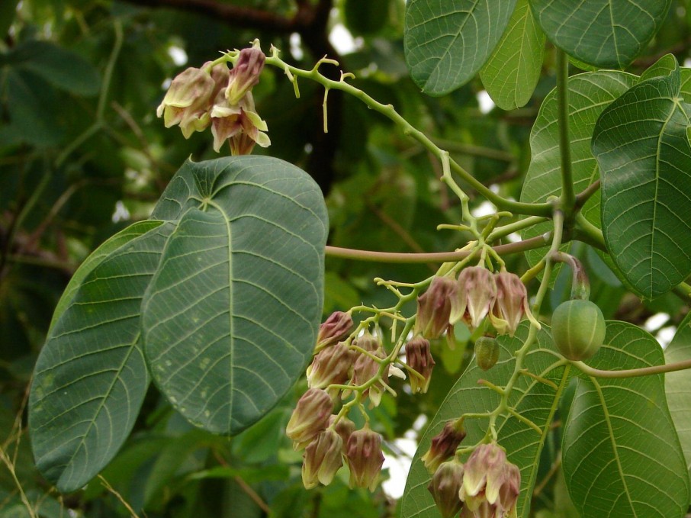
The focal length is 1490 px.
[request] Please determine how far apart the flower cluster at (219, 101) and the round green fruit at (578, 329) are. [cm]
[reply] 14.2
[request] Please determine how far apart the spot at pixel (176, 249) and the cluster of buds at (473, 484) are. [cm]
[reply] 11.7
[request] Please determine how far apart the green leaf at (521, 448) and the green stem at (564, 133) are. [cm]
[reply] 12.2
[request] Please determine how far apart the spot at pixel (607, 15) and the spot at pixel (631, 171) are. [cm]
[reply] 5.8
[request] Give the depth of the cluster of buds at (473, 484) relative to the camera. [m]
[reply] 0.464
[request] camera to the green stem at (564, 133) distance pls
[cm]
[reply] 48.2
